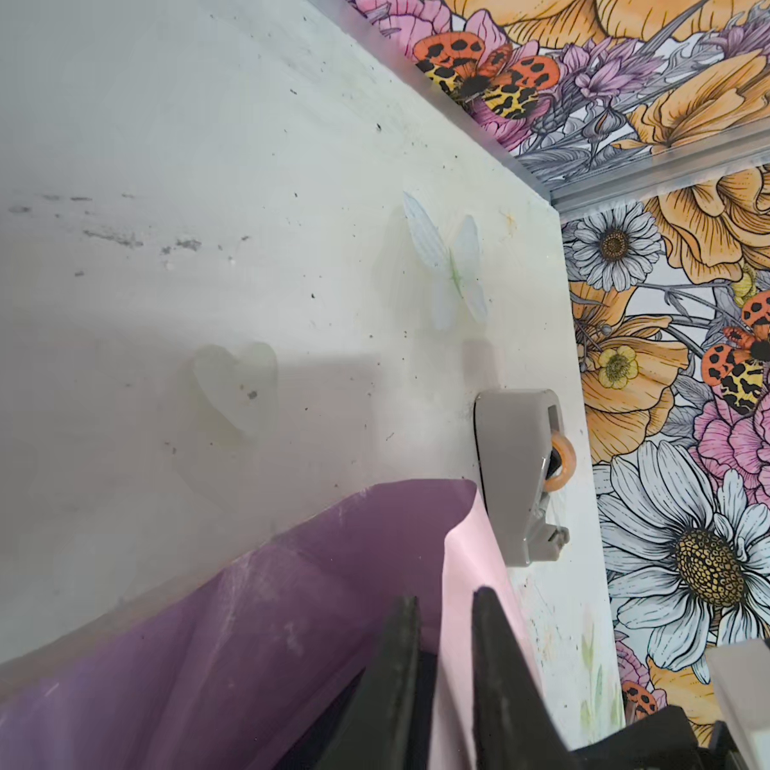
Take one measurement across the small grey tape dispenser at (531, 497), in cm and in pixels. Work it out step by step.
True size ≈ 11.5 cm
Edges: (517, 390), (540, 561)
Size in the image = sqrt((540 - 517)^2 + (561 - 390)^2) = 173 px
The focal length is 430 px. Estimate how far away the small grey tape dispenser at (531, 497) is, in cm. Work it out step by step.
Depth = focal length * true size / size in the image = 430 * 11.5 / 173 = 28.6 cm
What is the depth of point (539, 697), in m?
0.067
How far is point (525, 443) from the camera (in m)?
0.298
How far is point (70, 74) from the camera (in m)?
0.124
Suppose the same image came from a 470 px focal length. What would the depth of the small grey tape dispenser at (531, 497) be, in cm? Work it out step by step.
Depth = focal length * true size / size in the image = 470 * 11.5 / 173 = 31.2 cm
